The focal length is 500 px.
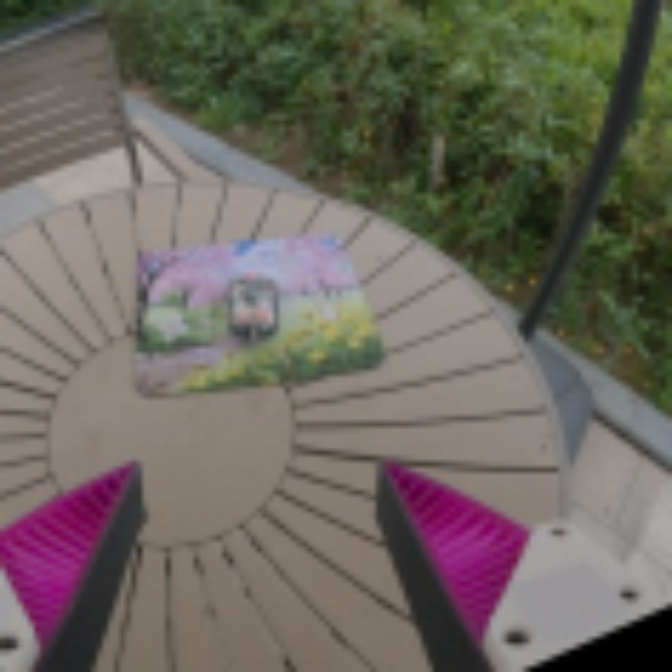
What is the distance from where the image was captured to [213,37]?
211.0 centimetres

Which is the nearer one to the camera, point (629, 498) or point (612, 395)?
point (629, 498)

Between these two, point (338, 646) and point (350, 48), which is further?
point (350, 48)

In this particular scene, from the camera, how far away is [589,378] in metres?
1.554

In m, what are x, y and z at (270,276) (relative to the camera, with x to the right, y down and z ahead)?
(-0.080, -0.074, 0.610)

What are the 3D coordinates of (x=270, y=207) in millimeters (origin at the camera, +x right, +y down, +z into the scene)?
(-92, -184, 696)

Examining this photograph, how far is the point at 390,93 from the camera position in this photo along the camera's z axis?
5.860 ft

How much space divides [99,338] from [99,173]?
1.873 meters

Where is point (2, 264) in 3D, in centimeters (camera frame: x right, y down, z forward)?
(-45.3, -8.9, 56.8)

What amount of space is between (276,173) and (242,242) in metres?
1.486

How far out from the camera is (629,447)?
4.736 feet

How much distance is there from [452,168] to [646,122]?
2.562 feet

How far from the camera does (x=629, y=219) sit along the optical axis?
4.655 feet

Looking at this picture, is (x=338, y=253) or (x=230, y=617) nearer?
(x=230, y=617)

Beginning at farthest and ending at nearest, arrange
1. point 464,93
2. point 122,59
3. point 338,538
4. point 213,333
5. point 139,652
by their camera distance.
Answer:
1. point 122,59
2. point 464,93
3. point 213,333
4. point 338,538
5. point 139,652

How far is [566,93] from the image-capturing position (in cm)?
137.2

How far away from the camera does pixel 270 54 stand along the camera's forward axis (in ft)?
6.810

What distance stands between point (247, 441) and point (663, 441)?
5.184 ft

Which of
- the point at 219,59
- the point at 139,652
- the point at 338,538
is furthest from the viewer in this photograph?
the point at 219,59

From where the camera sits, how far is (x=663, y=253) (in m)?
1.418

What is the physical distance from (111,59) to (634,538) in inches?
78.05

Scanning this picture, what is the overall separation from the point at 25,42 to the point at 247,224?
294.4cm

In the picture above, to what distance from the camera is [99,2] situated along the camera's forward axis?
7.569ft
